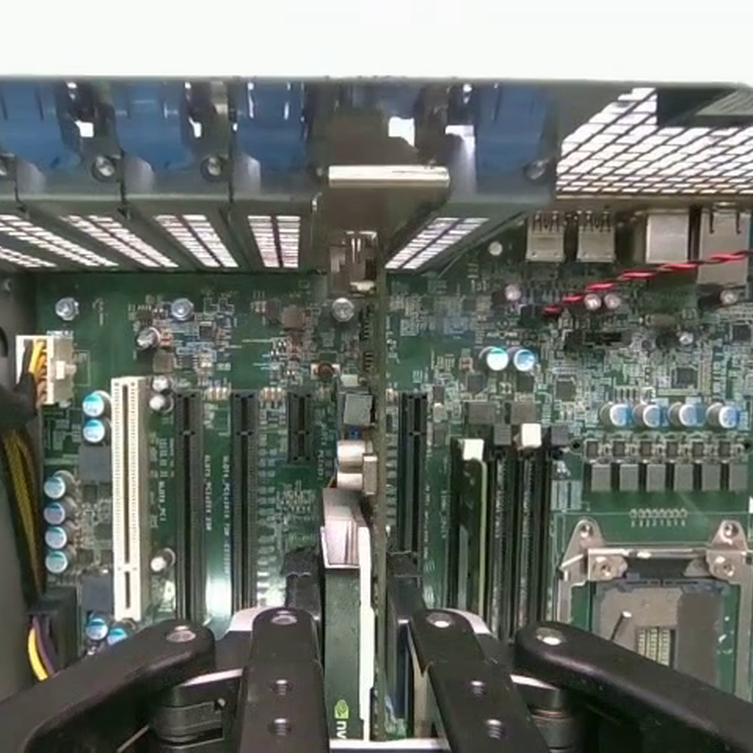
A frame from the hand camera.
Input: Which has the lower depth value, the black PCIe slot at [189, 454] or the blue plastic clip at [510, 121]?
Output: blue plastic clip
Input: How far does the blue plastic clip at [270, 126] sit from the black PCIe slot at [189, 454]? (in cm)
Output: 14.5
